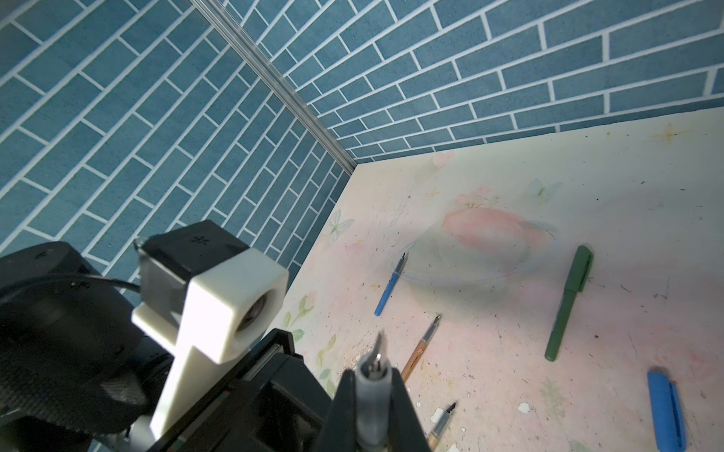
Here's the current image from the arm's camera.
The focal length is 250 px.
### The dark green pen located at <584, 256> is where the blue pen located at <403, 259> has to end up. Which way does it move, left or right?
Right.

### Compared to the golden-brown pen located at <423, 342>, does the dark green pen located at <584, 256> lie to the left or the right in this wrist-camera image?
Right.

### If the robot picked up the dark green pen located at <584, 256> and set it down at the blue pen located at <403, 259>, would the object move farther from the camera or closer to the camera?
Farther.

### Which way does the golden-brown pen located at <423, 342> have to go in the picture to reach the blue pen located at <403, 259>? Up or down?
Up.

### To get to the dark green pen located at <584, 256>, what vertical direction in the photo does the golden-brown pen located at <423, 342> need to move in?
Up.

